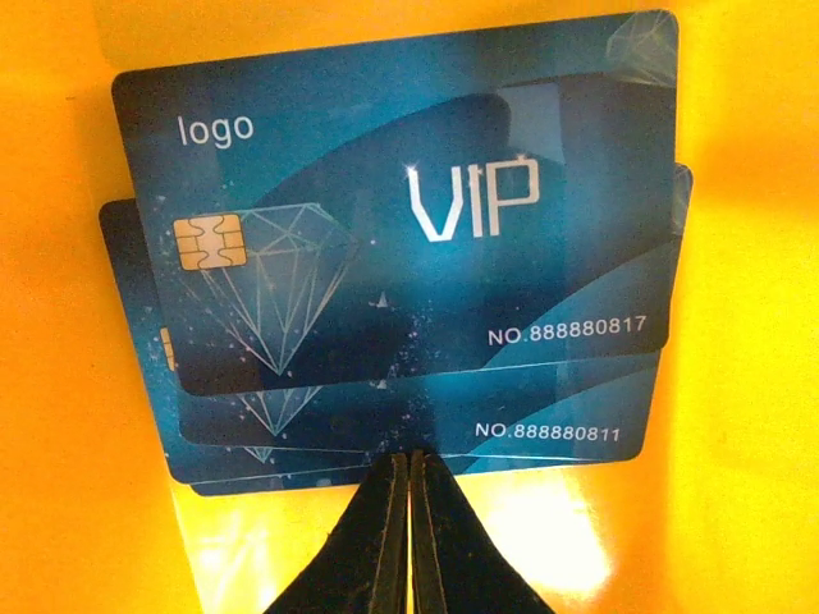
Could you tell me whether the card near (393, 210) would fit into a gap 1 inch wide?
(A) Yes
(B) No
(B) No
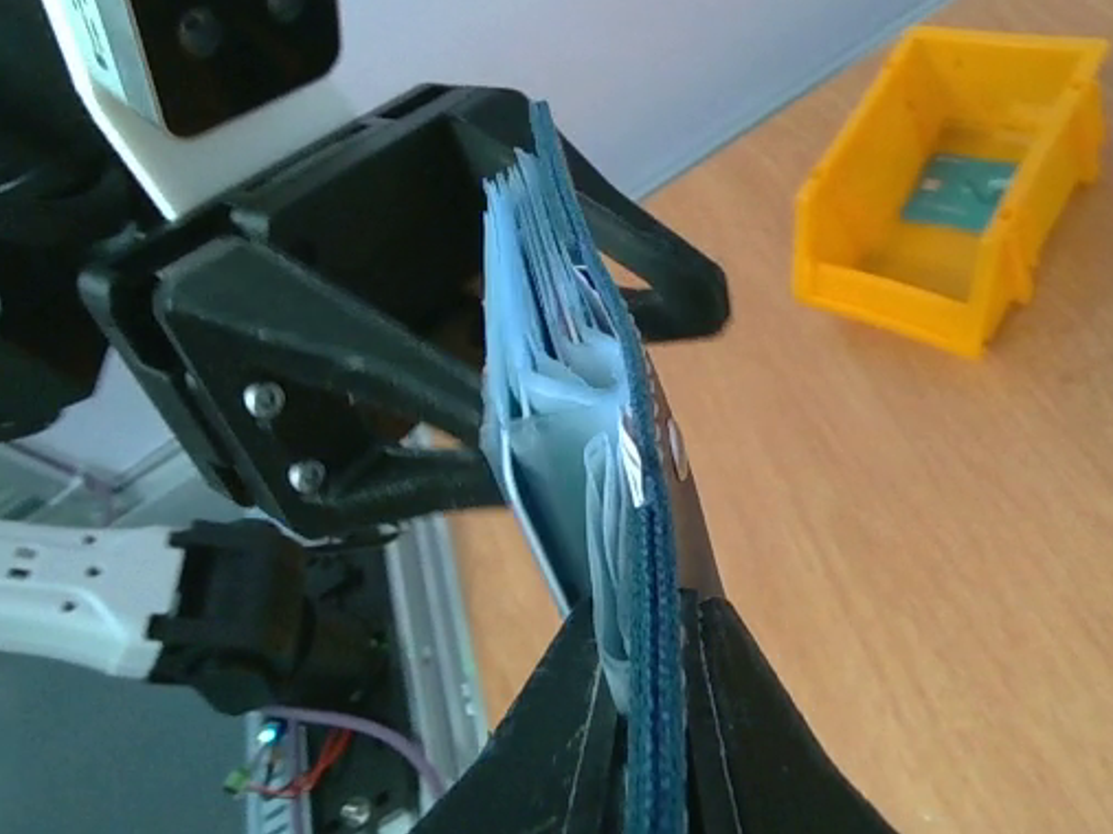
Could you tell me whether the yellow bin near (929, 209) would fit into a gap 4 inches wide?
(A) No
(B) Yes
(A) No
